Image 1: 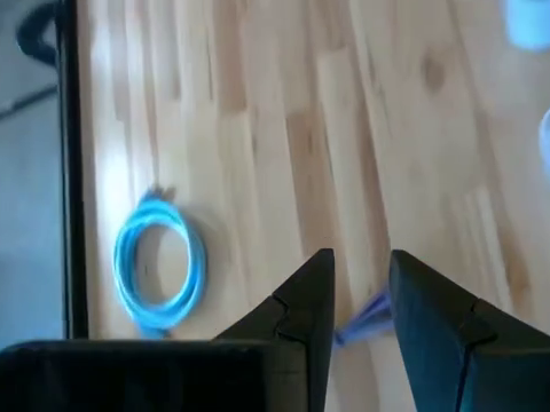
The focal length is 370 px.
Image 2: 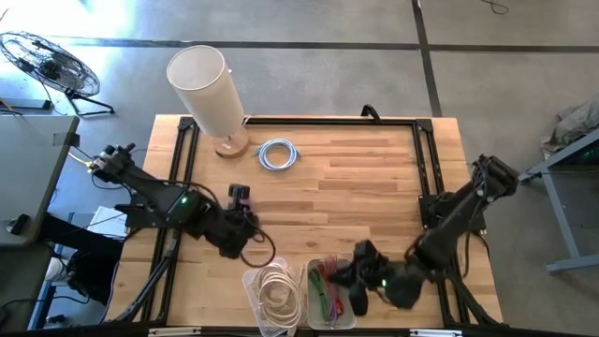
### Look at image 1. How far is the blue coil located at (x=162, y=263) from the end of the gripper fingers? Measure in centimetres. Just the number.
38.9

